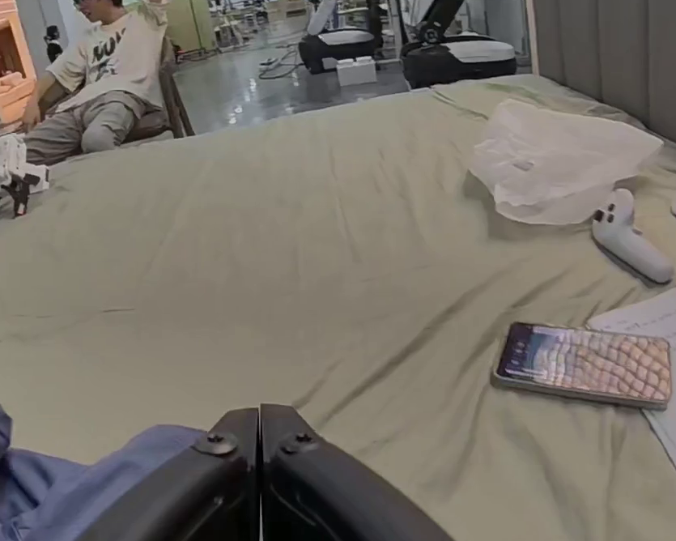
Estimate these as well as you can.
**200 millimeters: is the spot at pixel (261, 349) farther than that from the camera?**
Yes.

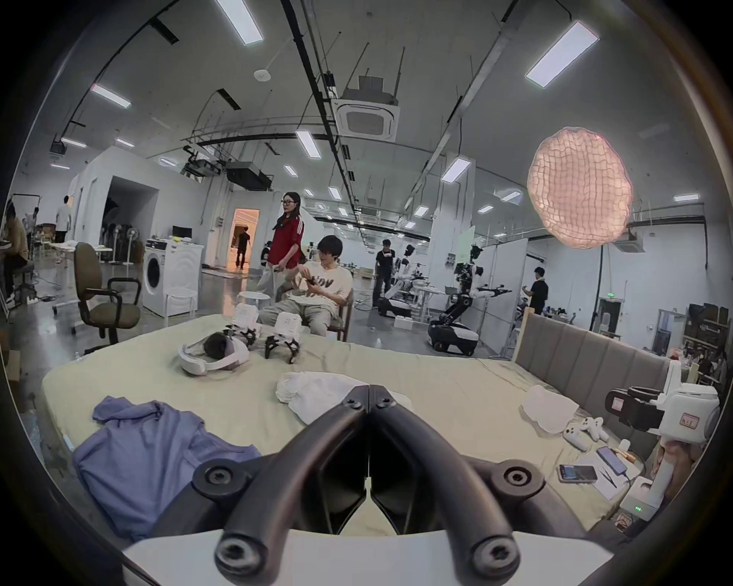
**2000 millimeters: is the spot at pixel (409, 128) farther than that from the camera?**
Yes.

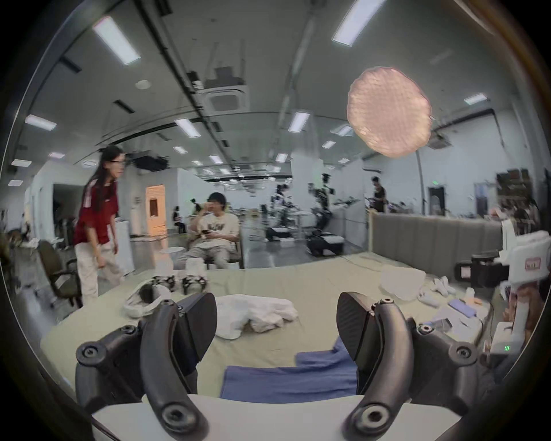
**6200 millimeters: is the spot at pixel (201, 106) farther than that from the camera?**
No.

